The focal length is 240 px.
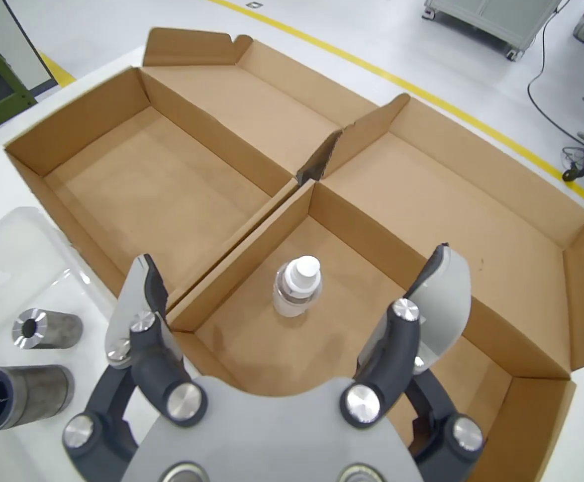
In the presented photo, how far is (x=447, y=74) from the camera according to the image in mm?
1549

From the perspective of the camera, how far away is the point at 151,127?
362mm

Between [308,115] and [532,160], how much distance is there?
5.301ft

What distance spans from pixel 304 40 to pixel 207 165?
1.804 meters

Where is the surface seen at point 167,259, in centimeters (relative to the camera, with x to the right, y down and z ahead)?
(-15.3, 2.2, 28.3)

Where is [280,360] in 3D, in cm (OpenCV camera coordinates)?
(-1.3, 12.7, 25.1)

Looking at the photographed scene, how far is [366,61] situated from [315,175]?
1.750 meters

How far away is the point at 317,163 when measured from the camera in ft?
0.850

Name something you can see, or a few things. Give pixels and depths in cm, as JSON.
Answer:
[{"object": "slotted metal sleeve", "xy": [45, 329], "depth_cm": 20.2}]

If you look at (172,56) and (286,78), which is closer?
(172,56)

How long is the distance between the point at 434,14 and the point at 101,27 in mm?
2663

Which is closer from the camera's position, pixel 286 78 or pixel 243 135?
pixel 243 135

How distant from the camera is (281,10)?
1754 mm

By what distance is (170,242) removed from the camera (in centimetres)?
29.1

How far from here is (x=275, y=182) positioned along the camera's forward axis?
29.7cm

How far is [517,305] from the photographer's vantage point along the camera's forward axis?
0.757ft

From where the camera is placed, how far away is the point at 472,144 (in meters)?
0.340

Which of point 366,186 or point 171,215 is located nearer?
point 366,186
